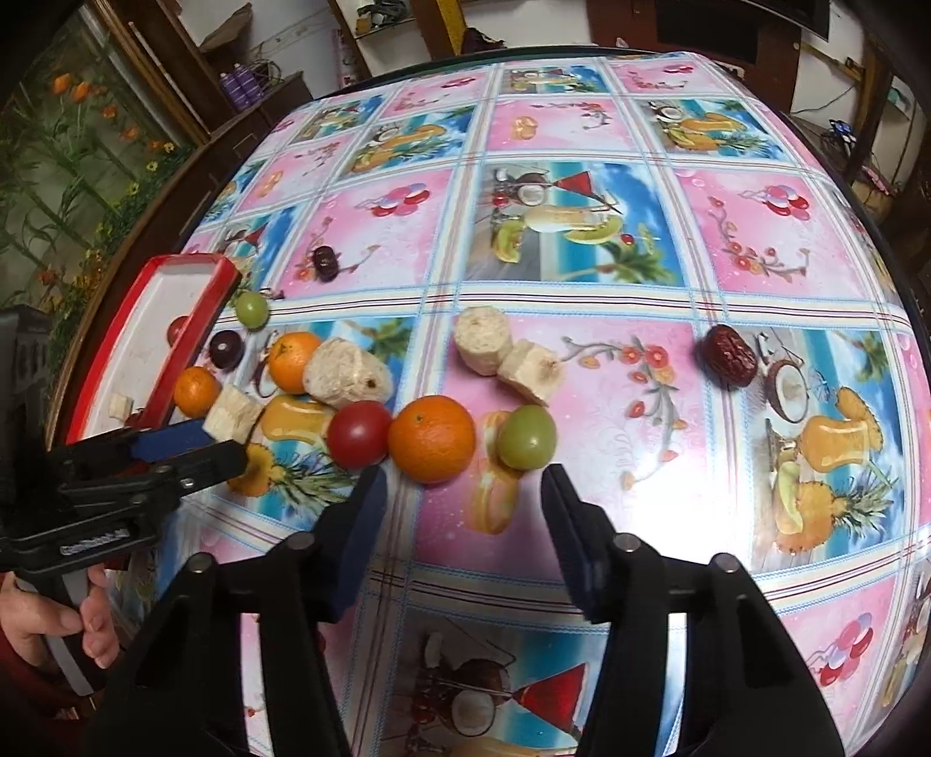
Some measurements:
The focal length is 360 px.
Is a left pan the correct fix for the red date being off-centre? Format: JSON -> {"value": "no"}
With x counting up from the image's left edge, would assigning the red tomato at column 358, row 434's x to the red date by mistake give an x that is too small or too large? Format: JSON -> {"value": "too small"}
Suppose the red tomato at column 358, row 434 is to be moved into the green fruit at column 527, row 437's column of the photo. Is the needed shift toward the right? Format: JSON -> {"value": "yes"}
